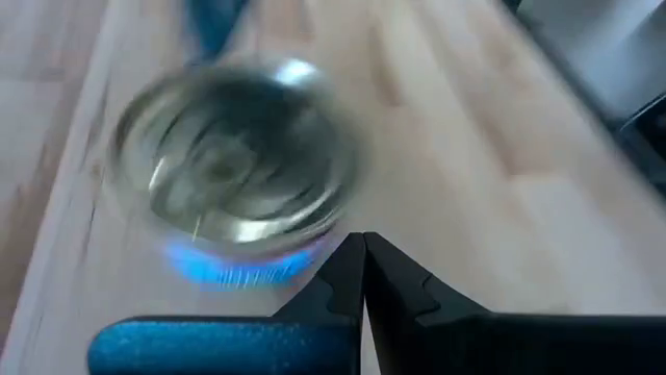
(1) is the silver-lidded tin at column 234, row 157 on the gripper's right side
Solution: No
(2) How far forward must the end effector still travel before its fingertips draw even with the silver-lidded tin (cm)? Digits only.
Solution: 5.3
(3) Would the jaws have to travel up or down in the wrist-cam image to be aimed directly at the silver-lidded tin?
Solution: up
